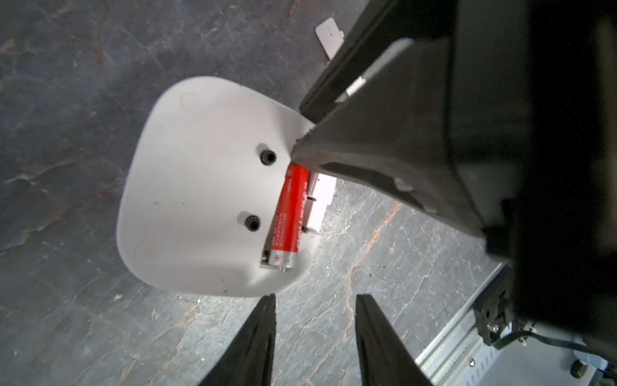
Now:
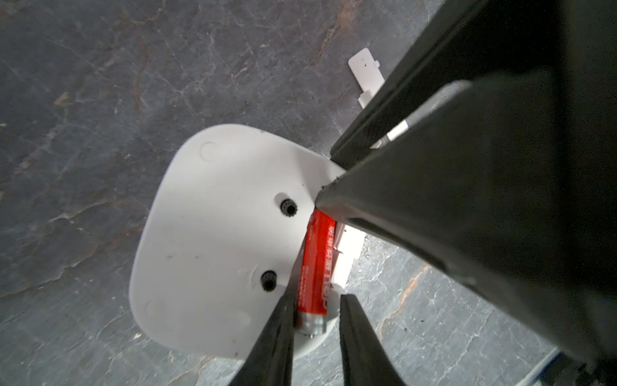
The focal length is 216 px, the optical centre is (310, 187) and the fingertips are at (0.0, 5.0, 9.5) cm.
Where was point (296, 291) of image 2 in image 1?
[274, 234]
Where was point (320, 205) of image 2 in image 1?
[295, 157]
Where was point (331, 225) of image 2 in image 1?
[306, 177]
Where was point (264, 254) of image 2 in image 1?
[247, 201]
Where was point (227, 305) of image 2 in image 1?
[216, 246]
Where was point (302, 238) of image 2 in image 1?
[281, 185]
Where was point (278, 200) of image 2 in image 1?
[258, 150]
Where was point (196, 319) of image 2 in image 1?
[187, 260]
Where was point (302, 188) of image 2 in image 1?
[279, 140]
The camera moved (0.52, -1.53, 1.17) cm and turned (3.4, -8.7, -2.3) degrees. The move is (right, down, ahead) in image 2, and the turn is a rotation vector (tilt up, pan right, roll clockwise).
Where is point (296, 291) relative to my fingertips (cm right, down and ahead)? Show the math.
In image 1: (274, 234)
Lens distortion: small
Corrected for the turn = (274, 234) rotated by (-3.4, 8.7, 2.3) degrees = (305, 246)
Disparity in y = 246 - 291 = -45 px
Pixels from centre = 246 - 187 = 59 px
Depth = (focal length · move down - pixels from centre · move ahead) / disparity = (216 · (-1.53) - 59 · 1.17) / (-45) = (-330.48 - 69.03) / (-45) = -399.51 / (-45) = 8.9 cm
Right of the camera ≈ -0.6 cm
Down from the camera ≈ 4.0 cm
From the fingertips = (right, down, depth) - fingertips = (-0.6, 4.0, 8.9) - (0.0, 5.0, 9.5) = (-0.6, -1.0, -0.6) cm
Would closing now pinch that exact spot? maybe
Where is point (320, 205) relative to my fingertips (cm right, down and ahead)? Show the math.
In image 1: (295, 157)
Lens distortion: small, but non-square pixels can throw off triangulation
Depth by eye ≈ 8.8 cm
Right of the camera = (x - centre x) · depth / focal length = (320 - 310) · 8.8 / 216 = 0.4 cm
Down from the camera = (y - centre y) · depth / focal length = (205 - 187) · 8.8 / 216 = 0.7 cm
From the fingertips = (right, down, depth) - fingertips = (0.4, 0.7, 8.8) - (0.0, 5.0, 9.5) = (0.4, -4.3, -0.7) cm
Would closing now pinch that exact spot? no
